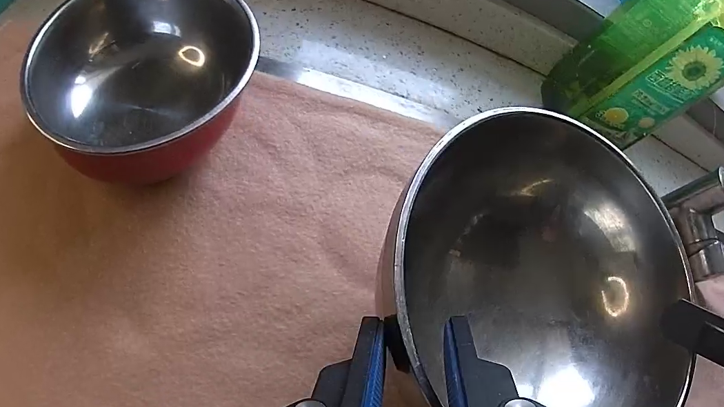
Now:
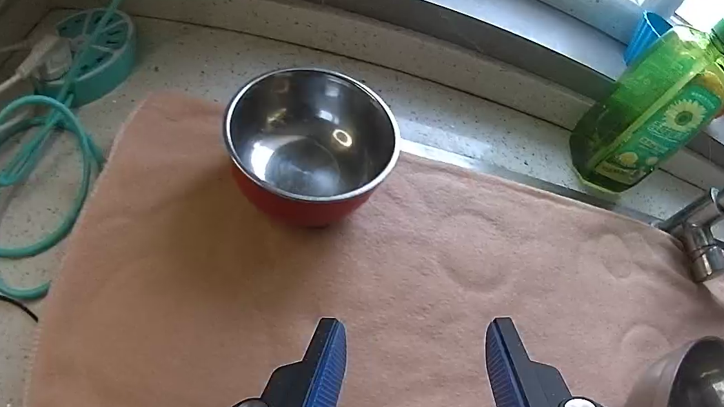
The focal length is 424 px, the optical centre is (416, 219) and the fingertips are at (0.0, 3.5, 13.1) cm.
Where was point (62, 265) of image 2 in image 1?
out of view
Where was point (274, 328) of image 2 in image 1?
[81, 328]
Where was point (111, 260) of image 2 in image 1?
out of view
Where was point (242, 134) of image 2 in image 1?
[60, 68]
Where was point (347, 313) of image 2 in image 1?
[174, 313]
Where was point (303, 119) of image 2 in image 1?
[139, 38]
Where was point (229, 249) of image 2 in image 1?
[43, 216]
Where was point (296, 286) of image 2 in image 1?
[114, 270]
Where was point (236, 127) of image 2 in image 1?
[46, 61]
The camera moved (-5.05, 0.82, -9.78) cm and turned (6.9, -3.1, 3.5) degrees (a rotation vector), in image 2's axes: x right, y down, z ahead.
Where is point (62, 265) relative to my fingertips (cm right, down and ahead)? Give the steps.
In image 1: out of view, so can't triangulate
Estimated depth ≈ 19.4 cm
Right of the camera ≈ -22.0 cm
Down from the camera ≈ 2.8 cm
From the fingertips = (right, down, depth) − fingertips = (-22.0, 2.8, 19.4) − (0.0, 3.5, 13.1) = (-22.0, -0.7, 6.3) cm
Would closing now pinch that exact spot? no
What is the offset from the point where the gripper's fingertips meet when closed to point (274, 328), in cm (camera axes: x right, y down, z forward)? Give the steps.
In image 1: (81, 328)
Lens distortion: too large to triangulate
Estimated depth ≈ 23.8 cm
Right of the camera ≈ -8.5 cm
Down from the camera ≈ 6.5 cm
From the fingertips = (right, down, depth) − fingertips = (-8.5, 6.5, 23.8) − (0.0, 3.5, 13.1) = (-8.5, 3.0, 10.7) cm
Would closing now pinch that exact spot? no
